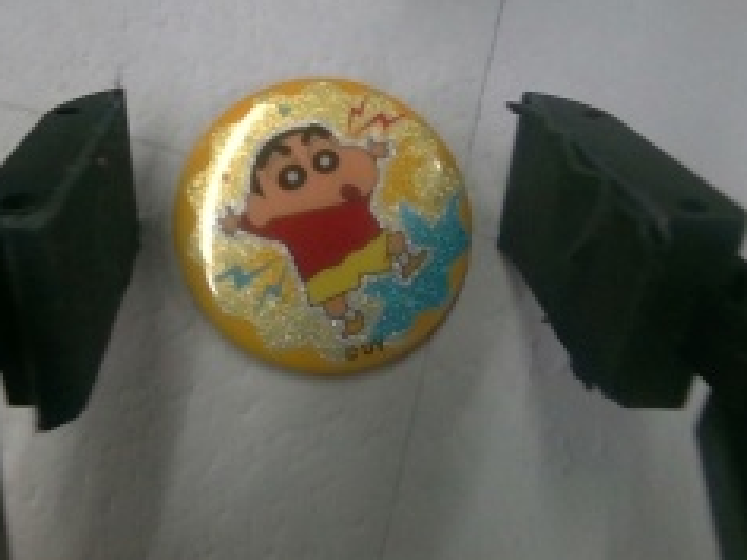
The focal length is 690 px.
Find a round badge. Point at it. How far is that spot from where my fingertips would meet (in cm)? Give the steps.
Where the fingertips would meet: pixel (306, 179), depth ≈ 10.8 cm
Round badge: pixel (324, 210), depth ≈ 10.0 cm
Ahead = object depth - fingertip depth = 10.0 - 10.8 = -0.8 cm
Right of the fingertips ≈ 0.2 cm
Down from the fingertips ≈ 0.5 cm
Total distance = √(ahead² + right² + down²) = √((-0.8)² + 0.2² + 0.5²) = 1.0 cm
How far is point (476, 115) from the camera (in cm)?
11.1
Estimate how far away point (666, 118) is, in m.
0.112
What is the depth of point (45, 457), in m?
0.096
